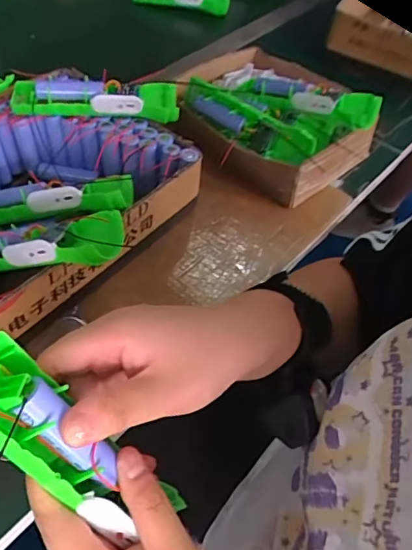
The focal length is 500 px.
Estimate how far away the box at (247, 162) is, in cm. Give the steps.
Opposite edges: (187, 70), (350, 170)
Actual size ≈ 22.1 cm
Apparent size = √((350 - 187)² + (170 - 70)²) = 191 px
Depth = focal length × actual size / apparent size = 500 × 22.1 / 191 = 57.9 cm
